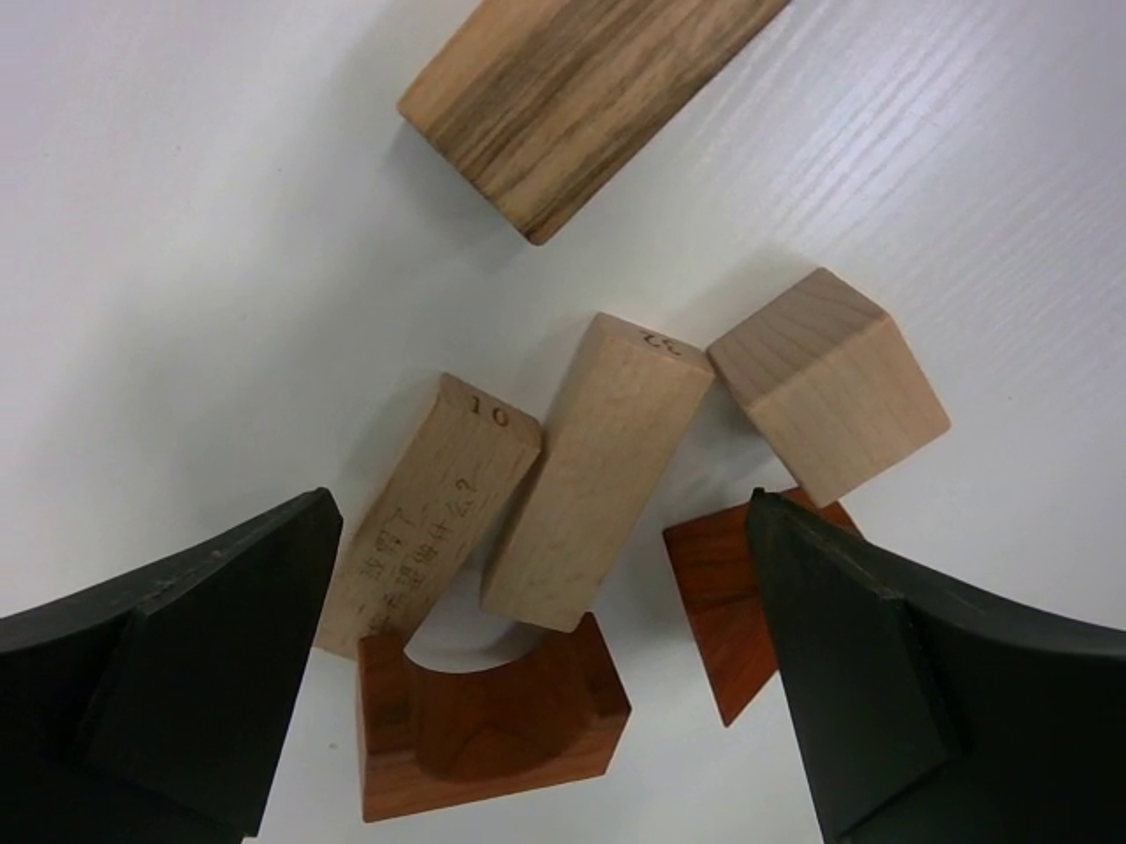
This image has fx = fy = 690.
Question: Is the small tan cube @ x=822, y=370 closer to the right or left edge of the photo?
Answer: Right.

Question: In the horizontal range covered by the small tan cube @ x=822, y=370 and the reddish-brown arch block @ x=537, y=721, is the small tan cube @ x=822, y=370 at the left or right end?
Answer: Right.

